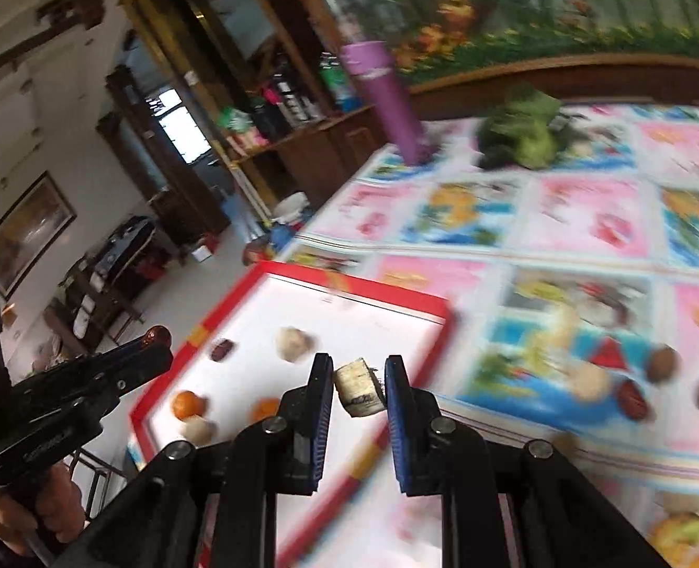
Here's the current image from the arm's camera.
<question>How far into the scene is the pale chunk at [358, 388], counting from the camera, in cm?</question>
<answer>10.9 cm</answer>
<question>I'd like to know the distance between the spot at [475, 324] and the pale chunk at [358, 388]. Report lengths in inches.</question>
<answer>5.8 in</answer>
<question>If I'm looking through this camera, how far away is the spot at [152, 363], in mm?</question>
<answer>158 mm</answer>
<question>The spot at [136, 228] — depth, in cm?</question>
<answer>305.8 cm</answer>
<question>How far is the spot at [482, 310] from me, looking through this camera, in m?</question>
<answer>0.229 m</answer>
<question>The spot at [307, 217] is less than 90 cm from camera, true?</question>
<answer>Nope</answer>
